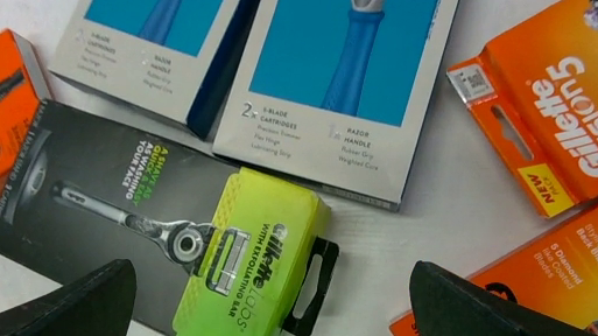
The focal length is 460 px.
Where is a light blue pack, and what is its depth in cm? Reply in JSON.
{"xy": [330, 96], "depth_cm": 25.8}
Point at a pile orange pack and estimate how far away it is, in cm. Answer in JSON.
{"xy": [582, 274], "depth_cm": 22.3}
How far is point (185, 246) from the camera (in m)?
0.242
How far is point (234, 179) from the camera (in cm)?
24.1
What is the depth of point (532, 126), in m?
0.241
